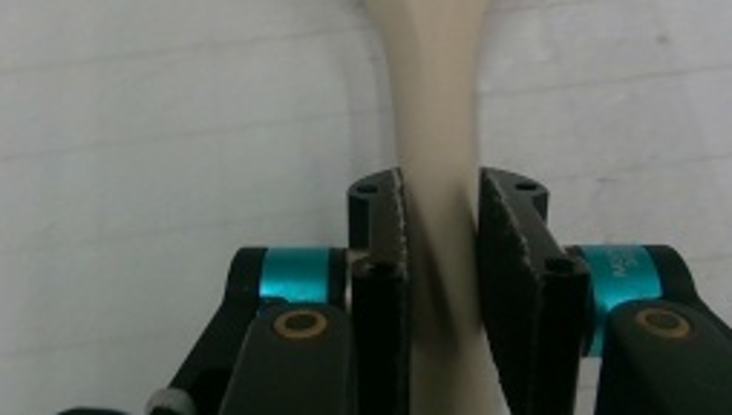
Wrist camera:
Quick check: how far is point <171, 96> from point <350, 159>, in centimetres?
About 4.0 centimetres, straight-line.
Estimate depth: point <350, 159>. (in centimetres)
The depth is 12.3 centimetres.
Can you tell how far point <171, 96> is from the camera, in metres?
Depth: 0.129 metres.
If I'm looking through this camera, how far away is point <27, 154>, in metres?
Maybe 0.125 metres.
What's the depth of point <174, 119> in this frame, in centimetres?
The camera is 12.7 centimetres from point <174, 119>.
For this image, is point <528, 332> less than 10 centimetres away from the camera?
yep
